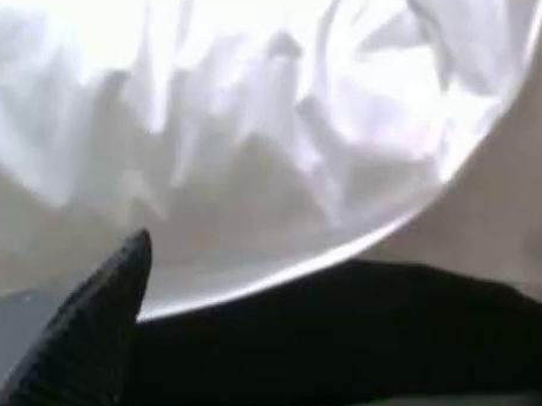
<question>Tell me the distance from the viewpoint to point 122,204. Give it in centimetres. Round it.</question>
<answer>50cm</answer>
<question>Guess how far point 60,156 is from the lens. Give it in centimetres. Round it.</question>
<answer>50cm</answer>
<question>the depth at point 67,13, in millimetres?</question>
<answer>508mm</answer>
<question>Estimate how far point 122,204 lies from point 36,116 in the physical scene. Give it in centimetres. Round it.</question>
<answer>8cm</answer>
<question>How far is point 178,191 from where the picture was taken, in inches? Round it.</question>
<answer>20in</answer>
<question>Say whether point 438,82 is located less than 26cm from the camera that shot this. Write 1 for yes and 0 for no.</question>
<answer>0</answer>
